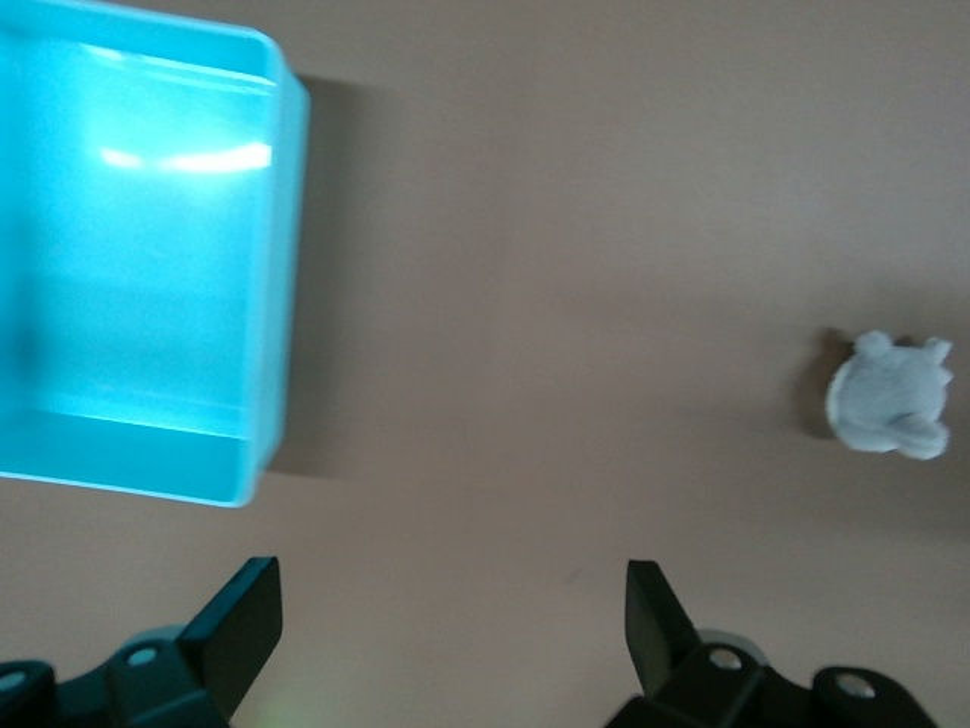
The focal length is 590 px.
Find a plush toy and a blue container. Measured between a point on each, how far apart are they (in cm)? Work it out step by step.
Plush toy: at (887, 393), depth: about 46.3 cm
Blue container: at (153, 129), depth: about 45.8 cm
Gap in the image plane: about 61.7 cm
Depth gap = 46.3 - 45.8 = 0.5 cm
Straight-line distance = sqrt(gap in the image plane^2 + depth gap^2) = sqrt(61.7^2 + 0.5^2) = 61.7 cm
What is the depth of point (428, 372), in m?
0.514
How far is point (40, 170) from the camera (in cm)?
46.2
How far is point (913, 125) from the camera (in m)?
0.475
